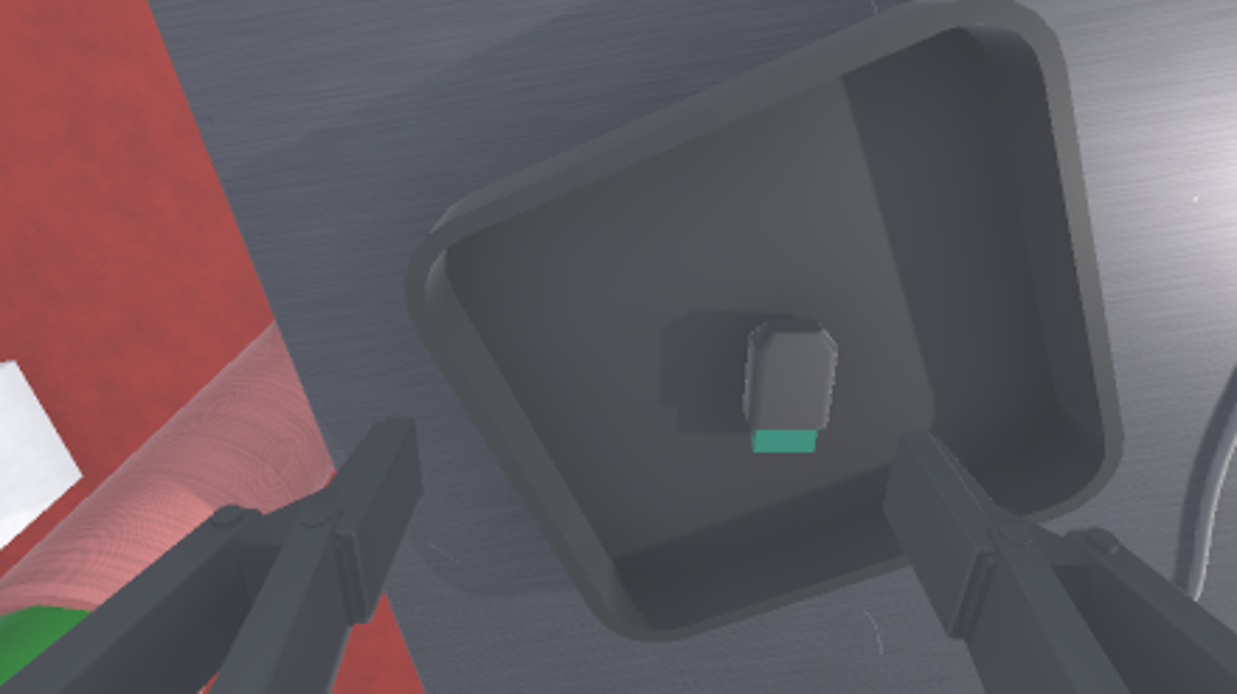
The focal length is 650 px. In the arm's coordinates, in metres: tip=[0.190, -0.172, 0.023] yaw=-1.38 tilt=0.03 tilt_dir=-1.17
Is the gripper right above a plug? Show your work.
Plug: pixel (788, 386)
Where the gripper would land: (638, 309)
Gap right in the image ≈ 0.049 m
Gap up in the image ≈ -0.020 m
Image right, in the arm's axes = (cos(yaw), sin(yaw)) = (cos(-1.38), sin(-1.38)) = (0.190, -0.982)
Image up, in the arm's axes = (-sin(yaw), cos(yaw)) = (0.982, 0.190)
Move = gap right * image right + gap up * image up = 0.049 * (0.190, -0.982) + (-0.020) * (0.982, 0.190) = (-0.010, -0.052) m
New position = tip + move = (0.190, -0.172) + (-0.010, -0.052) = (0.180, -0.224) m
Distance to move = sqrt((-0.010)^2 + (-0.052)^2) = 0.053 m
Lined up (within 0.02 m)? 0.053 >= 0.02, so no
